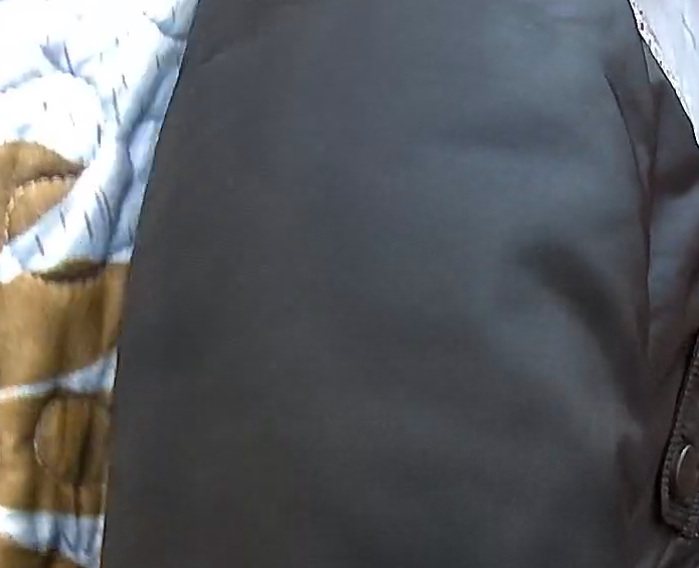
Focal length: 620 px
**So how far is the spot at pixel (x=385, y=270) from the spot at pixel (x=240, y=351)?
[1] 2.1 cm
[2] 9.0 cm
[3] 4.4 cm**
[1] 2.1 cm

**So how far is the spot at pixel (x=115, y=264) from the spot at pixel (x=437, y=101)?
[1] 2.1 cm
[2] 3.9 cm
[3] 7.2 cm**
[3] 7.2 cm

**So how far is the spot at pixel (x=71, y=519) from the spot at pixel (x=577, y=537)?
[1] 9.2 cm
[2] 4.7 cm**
[1] 9.2 cm

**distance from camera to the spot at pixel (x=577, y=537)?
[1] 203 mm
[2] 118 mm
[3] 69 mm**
[3] 69 mm

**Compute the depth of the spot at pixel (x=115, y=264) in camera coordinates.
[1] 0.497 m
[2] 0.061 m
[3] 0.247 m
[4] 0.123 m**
[4] 0.123 m

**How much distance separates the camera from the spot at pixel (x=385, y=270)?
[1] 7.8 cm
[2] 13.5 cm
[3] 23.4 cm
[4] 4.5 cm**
[1] 7.8 cm

